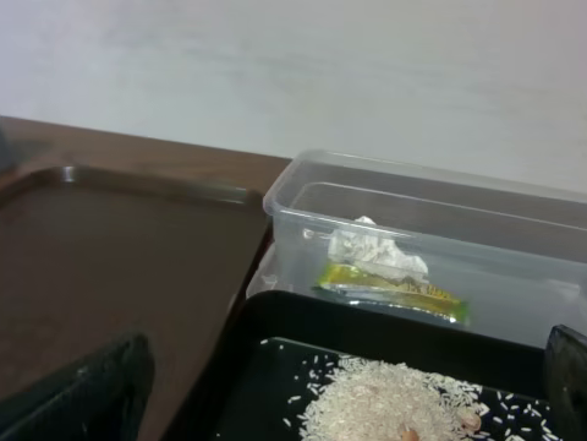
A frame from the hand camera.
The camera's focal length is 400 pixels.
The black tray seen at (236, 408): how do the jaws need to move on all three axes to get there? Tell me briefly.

Estimate: 6.8 cm left, 14.9 cm down and 11.1 cm forward.

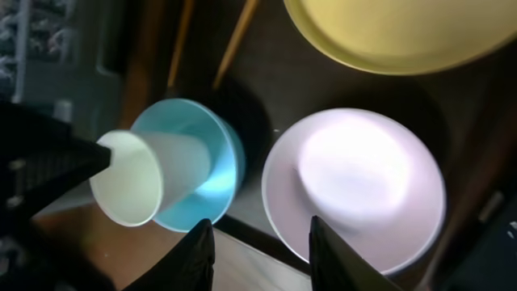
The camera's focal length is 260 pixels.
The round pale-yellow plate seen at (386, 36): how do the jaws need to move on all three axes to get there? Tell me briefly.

Estimate: 10.0 cm right, 6.3 cm up and 14.8 cm forward.

